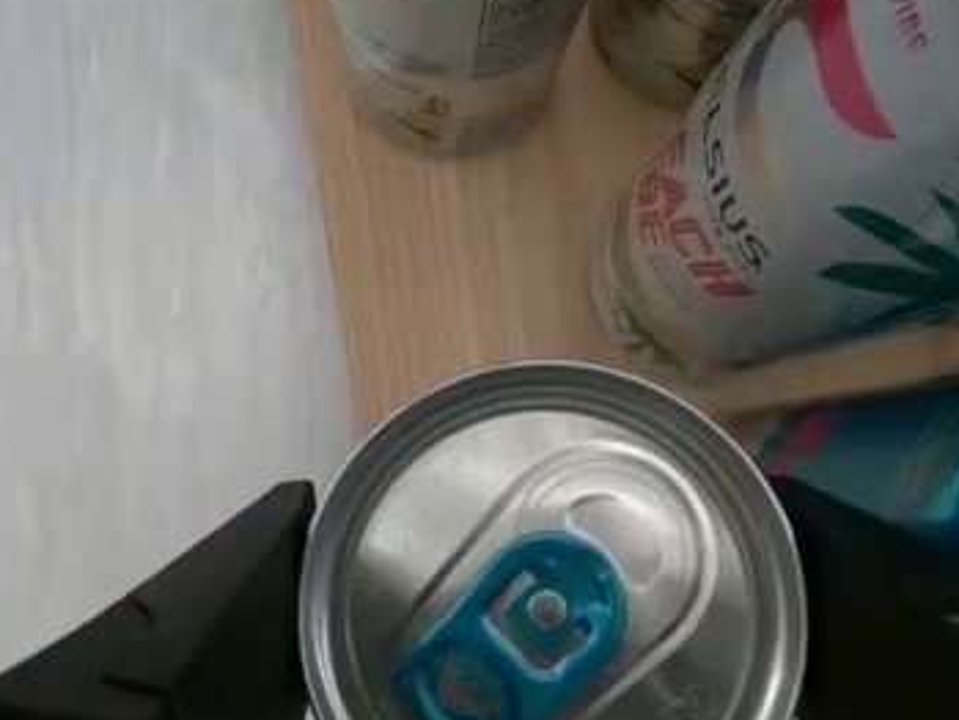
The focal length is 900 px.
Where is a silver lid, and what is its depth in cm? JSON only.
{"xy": [545, 452], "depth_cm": 9.4}
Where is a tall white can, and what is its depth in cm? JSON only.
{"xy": [946, 158], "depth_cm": 9.2}
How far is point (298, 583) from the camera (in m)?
0.091
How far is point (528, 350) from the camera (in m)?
0.223
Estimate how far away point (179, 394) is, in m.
0.264
